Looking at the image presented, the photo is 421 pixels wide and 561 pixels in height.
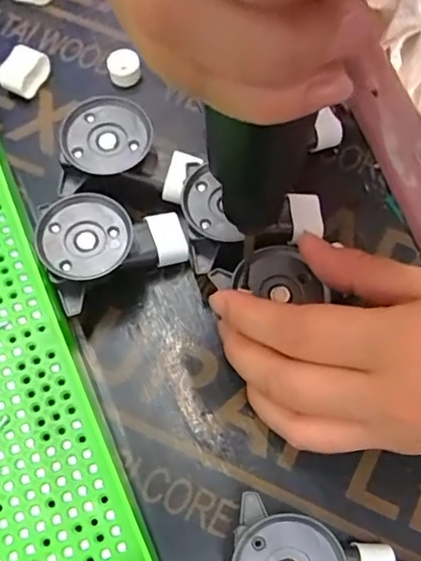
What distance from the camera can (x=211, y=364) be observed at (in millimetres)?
240

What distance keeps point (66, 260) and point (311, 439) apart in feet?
0.43

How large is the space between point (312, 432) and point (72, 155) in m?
0.17

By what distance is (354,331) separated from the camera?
178 mm

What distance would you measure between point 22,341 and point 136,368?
2.08 inches

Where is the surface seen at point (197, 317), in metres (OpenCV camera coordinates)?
(-0.006, 0.021, 0.252)

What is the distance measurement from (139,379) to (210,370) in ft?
0.11

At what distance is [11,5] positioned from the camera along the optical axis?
1.148ft

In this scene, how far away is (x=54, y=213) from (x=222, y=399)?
4.47 inches

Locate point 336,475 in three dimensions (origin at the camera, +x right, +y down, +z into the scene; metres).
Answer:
(0.055, 0.086, 0.210)

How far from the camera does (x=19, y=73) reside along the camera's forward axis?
31.1 cm

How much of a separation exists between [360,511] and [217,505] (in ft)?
0.21

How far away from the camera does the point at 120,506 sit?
0.20 metres

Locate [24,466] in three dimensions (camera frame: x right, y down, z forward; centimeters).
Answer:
(-7.9, 8.0, 20.5)

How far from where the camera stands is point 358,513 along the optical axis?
20.5cm

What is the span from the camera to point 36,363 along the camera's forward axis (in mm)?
229

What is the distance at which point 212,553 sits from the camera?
19.8 cm

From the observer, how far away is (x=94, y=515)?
0.642ft
